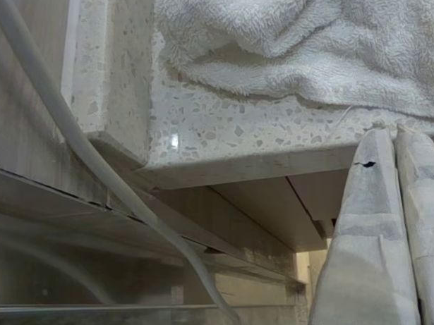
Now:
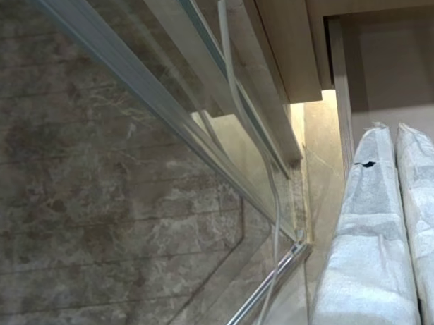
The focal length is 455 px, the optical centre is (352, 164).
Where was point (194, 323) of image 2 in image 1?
out of view
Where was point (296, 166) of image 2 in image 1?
[301, 292]
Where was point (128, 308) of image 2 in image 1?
out of view
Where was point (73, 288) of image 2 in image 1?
out of view
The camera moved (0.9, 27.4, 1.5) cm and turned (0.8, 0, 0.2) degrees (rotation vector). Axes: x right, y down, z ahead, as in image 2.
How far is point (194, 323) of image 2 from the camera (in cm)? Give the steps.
Match in image 1: out of view, so can't triangulate
Depth by eye ≈ 84.6 cm
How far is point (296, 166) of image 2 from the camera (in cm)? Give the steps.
Match in image 1: (301, 292)
Lens distortion: small
Corrected for the turn = (301, 292) rotated by (-0.8, 0, -0.2) degrees = (301, 299)
Shift in y = 299 − 166 = 133 px
Pixels from centre = 299 − 164 = 135 px
Depth = (focal length × move down − pixels from centre × move ahead) / shift = (455 × 27.4 − 135 × 1.5) / 133 = (12467 − 202.5) / 133 = 12264.5 / 133 = 92.2 cm
